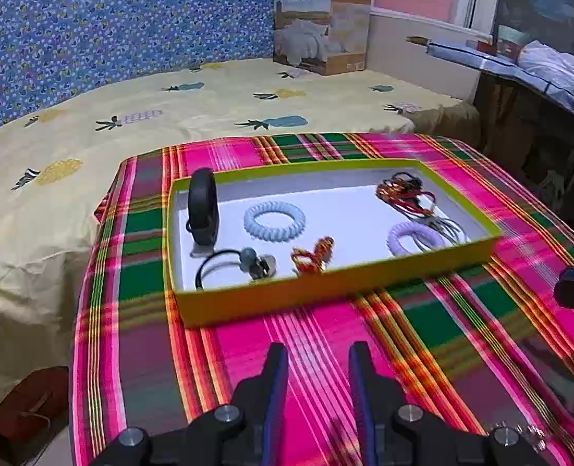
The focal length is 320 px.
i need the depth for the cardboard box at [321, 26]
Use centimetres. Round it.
123 centimetres

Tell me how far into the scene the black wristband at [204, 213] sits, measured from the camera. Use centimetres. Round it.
23 centimetres

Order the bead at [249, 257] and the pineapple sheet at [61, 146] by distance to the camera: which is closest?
The bead

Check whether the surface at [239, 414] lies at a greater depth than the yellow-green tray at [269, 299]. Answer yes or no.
No

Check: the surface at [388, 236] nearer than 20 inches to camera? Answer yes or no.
Yes

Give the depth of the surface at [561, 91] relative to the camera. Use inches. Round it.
17 inches

